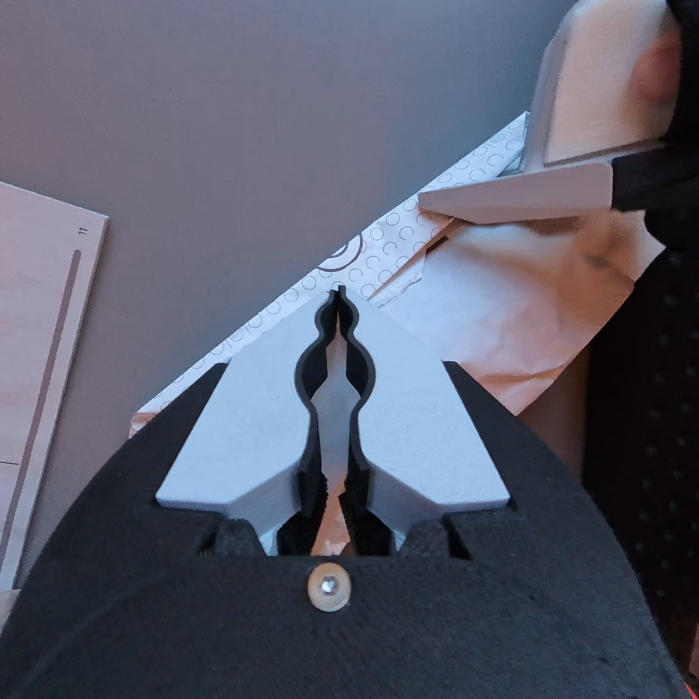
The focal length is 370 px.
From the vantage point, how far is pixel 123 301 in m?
0.14

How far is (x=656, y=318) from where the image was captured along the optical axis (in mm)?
195

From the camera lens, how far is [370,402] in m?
0.09

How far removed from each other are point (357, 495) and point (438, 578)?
27 millimetres

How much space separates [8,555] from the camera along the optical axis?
14.4 cm

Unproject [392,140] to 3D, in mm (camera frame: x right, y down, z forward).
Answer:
(18, -88, 151)

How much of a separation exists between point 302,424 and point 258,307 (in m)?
0.08

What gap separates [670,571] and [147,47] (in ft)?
1.27

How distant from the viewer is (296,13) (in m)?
0.13

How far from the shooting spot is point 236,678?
4.5 centimetres

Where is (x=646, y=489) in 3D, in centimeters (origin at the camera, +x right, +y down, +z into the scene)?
(17.1, 7.9, 22.5)

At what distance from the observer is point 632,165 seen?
102 mm

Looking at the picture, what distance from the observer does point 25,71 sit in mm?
110

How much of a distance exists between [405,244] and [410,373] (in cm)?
7.8

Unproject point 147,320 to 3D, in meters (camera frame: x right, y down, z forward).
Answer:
(-0.077, -0.012, 0.140)

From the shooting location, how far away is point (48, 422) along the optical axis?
137 millimetres

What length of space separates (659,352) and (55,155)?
28.2cm

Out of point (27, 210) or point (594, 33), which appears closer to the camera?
point (594, 33)

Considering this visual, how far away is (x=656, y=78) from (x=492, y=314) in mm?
80
